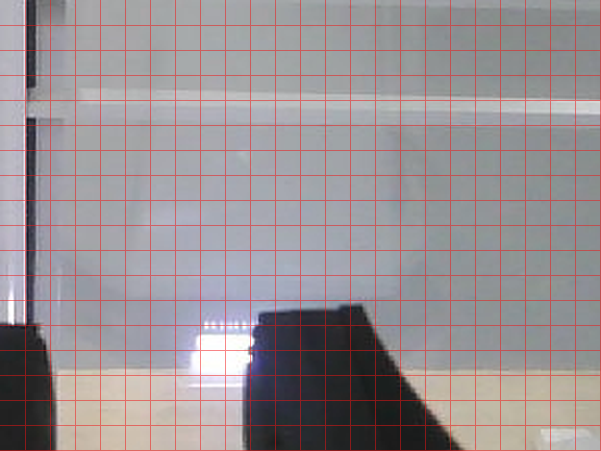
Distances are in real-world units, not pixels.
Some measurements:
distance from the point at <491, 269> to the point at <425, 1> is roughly 0.186 m
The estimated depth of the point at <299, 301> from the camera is 0.611 m.
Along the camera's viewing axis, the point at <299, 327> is 0.107 m out.
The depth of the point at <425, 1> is 0.456 m.
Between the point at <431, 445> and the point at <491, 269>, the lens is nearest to the point at <431, 445>.
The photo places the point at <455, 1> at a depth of 0.460 m.
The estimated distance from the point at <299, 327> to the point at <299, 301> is 0.505 m.
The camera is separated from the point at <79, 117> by 0.455 m.
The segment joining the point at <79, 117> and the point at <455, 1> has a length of 0.180 m.
